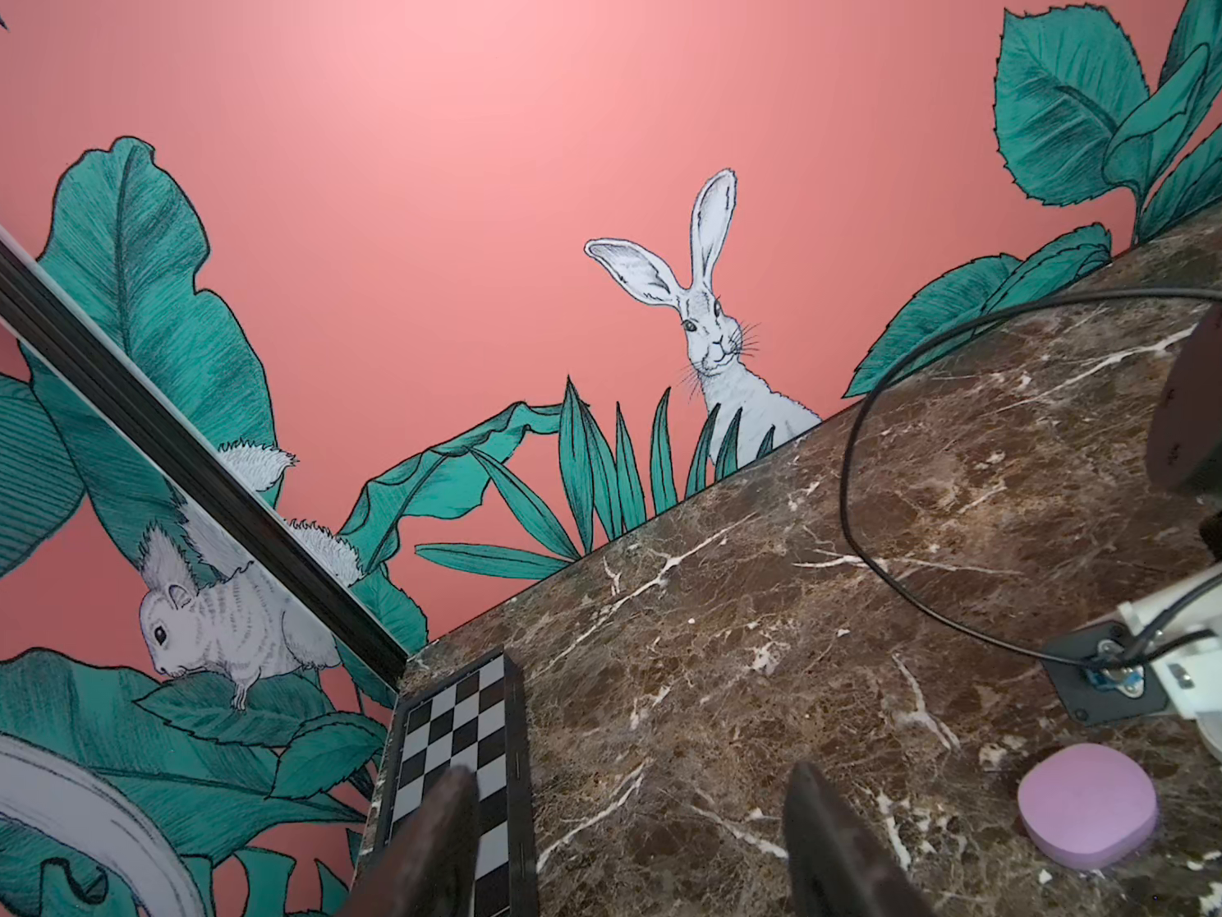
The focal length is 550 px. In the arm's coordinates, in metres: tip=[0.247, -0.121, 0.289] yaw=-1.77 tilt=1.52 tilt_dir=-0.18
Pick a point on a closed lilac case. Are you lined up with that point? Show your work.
Closed lilac case: pixel (1087, 806)
Where the gripper would land if it went straight down: below the picture
Gap right in the picture ≈ 0.126 m
Gap up in the picture ≈ 0.098 m
Picture right, in the arm's axes = (cos(yaw), sin(yaw)) = (cos(-1.77), sin(-1.77)) = (-0.198, -0.980)
Picture up, in the arm's axes = (-sin(yaw), cos(yaw)) = (0.980, -0.198)
Move = gap right × picture right + gap up × picture up = 0.126 × (-0.198, -0.980) + 0.098 × (0.980, -0.198) = (0.071, -0.143) m
New position = tip + move = (0.247, -0.121) + (0.071, -0.143) = (0.318, -0.264) m
Distance to move = √(0.071² + (-0.143)²) = 0.160 m
Lined up (within 0.02 m)? 0.160 ≥ 0.02, so no
